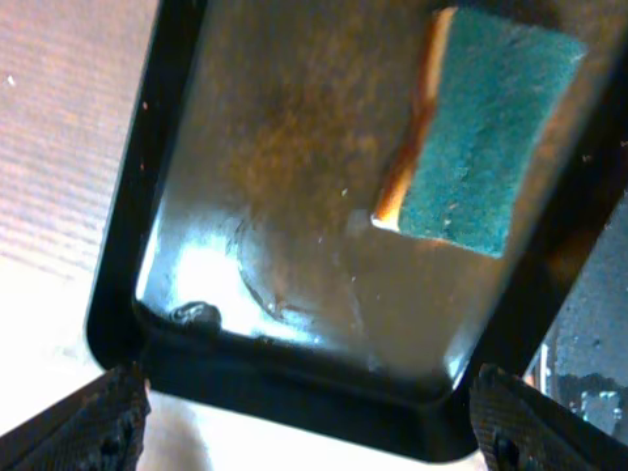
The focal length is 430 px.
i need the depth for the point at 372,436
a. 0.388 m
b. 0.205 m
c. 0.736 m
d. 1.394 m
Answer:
b
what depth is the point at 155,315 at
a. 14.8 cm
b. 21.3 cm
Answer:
b
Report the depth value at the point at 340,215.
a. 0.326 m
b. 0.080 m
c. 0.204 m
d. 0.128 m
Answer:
c
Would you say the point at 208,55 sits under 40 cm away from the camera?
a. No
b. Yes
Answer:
b
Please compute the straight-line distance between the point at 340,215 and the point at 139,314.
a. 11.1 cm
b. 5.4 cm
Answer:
a
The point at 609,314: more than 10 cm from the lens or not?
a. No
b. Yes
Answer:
b
